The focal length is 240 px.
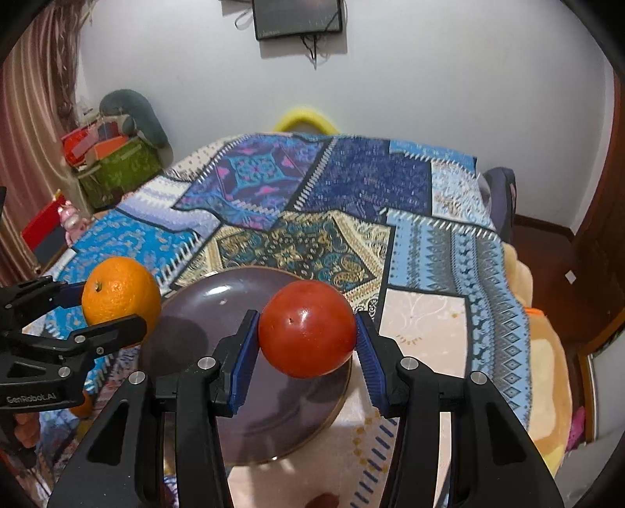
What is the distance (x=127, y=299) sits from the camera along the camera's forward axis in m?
0.121

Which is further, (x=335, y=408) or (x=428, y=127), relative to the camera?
(x=428, y=127)

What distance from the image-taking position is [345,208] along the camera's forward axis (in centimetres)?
32.4

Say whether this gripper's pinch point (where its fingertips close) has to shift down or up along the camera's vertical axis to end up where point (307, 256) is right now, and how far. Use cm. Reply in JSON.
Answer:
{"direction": "up", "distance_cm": 3.9}

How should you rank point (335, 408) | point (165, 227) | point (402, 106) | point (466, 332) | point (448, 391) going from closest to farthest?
point (448, 391) → point (335, 408) → point (466, 332) → point (165, 227) → point (402, 106)

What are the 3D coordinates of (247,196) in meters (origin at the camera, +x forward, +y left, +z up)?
(0.376, 0.094, 0.101)

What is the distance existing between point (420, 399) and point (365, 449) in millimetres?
130

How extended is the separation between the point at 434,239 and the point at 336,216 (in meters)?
0.139

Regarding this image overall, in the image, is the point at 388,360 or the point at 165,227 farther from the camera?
the point at 165,227

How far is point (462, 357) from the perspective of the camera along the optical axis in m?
0.173

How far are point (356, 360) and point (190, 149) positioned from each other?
152.9 cm

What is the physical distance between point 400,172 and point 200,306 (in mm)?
359

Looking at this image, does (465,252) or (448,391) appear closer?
(448,391)

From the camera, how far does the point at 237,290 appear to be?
24.6 centimetres

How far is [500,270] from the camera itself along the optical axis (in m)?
0.250

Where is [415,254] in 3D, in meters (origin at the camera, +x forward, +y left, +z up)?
(0.284, -0.139, 0.005)

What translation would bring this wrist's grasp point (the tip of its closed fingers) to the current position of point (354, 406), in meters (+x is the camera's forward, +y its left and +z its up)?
(0.032, -0.038, -0.079)

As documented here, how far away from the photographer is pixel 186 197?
37.4 centimetres

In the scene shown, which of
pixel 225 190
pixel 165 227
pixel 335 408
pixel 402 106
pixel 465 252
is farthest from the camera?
pixel 402 106

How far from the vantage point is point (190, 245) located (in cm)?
29.6

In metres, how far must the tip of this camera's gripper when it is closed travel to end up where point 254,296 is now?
0.123

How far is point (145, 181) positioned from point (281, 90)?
0.994m

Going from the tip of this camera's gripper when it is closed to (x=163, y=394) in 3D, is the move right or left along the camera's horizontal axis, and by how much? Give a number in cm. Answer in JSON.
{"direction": "left", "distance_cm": 4.9}

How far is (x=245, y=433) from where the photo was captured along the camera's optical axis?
14.2 centimetres

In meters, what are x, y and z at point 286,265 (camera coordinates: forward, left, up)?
(0.275, 0.022, -0.008)

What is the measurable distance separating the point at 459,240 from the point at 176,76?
1523 millimetres

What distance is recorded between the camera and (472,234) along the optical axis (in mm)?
285
